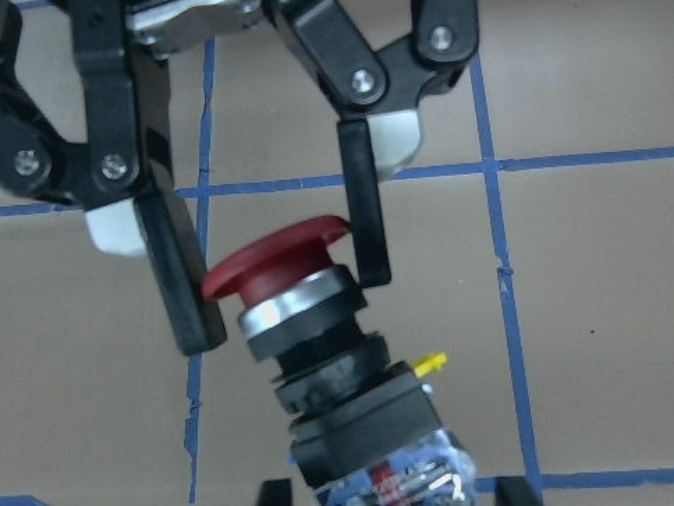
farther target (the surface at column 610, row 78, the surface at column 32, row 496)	The surface at column 610, row 78.
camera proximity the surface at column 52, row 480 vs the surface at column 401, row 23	The surface at column 52, row 480.
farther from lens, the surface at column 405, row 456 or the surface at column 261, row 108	The surface at column 261, row 108.
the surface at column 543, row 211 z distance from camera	19.9 inches.
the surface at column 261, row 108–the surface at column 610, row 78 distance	11.8 inches.
